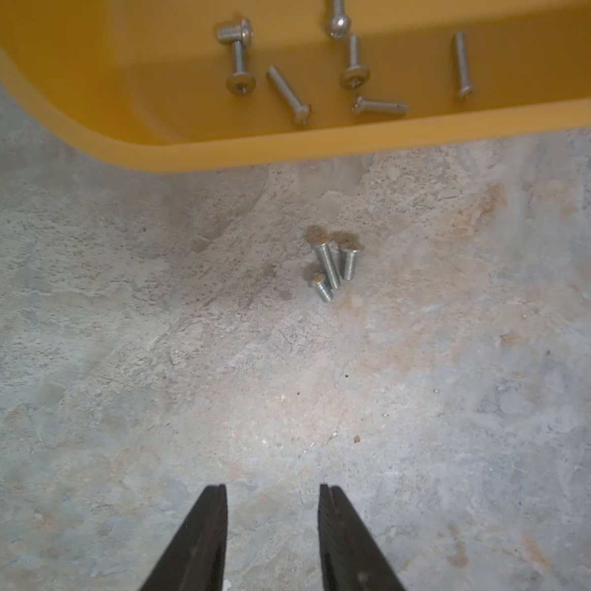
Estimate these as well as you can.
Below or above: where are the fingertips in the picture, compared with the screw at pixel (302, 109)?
below
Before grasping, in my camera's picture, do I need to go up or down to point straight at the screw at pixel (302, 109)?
up
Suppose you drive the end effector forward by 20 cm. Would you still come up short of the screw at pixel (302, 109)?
nope
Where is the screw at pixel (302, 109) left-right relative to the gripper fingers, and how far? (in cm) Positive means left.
-1.0
